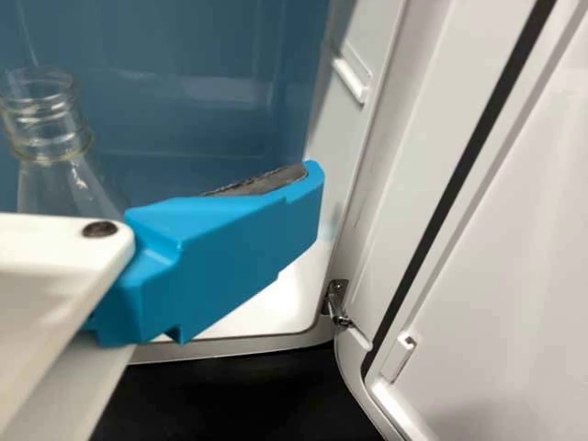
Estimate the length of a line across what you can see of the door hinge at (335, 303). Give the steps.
Physical size ≈ 2.7 cm
Edge pixels: (333, 279), (338, 325)
Size in pixels = √((338 - 333)² + (325 - 279)²) = 46 px
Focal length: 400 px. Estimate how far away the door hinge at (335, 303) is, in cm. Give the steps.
Distance = focal length × physical size / size in pixels = 400 × 2.7 / 46 = 23.5 cm
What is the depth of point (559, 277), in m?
0.136
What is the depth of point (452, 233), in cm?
16.0
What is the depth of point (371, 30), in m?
0.167
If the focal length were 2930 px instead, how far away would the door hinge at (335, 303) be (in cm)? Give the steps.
Distance = focal length × physical size / size in pixels = 2930 × 2.7 / 46 = 172.0 cm
